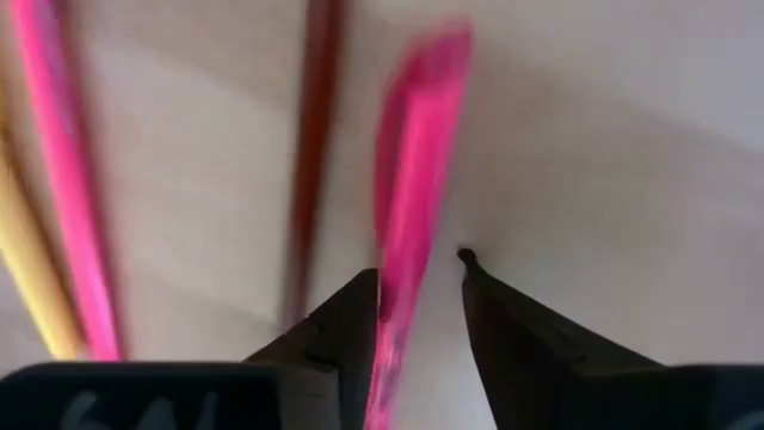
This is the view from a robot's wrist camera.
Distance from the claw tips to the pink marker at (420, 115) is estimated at 5 centimeters.
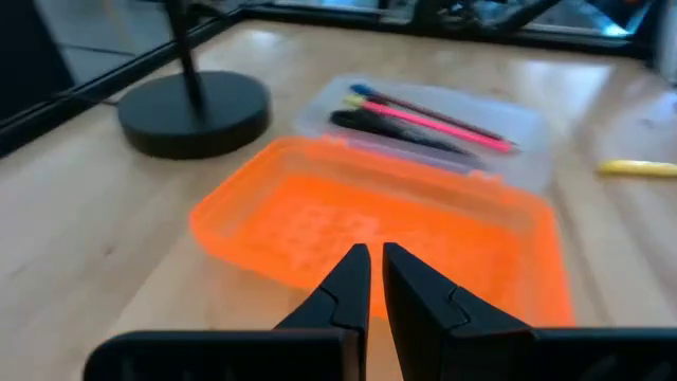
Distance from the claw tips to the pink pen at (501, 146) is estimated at 28 centimeters.
